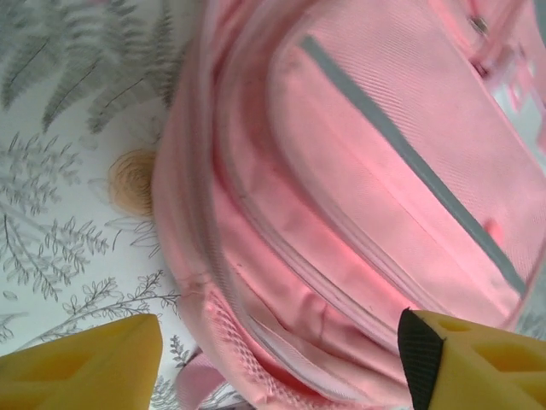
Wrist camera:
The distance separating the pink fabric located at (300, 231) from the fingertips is 7cm.
